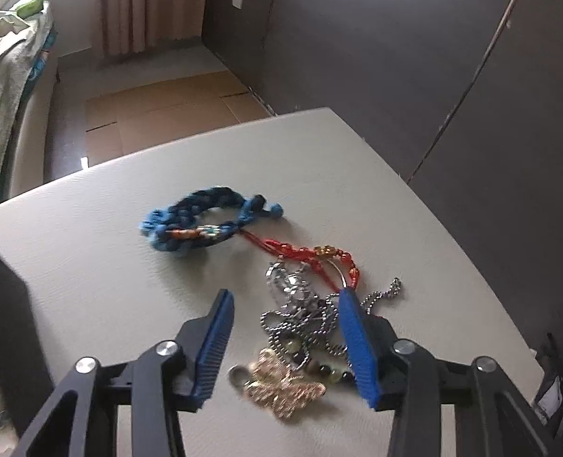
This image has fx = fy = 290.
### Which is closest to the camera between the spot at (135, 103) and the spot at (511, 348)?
The spot at (511, 348).

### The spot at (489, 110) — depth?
40 cm.

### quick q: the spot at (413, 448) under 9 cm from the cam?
Yes.

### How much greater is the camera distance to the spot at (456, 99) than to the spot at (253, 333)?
30 cm.

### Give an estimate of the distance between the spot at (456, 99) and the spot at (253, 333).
57 cm.

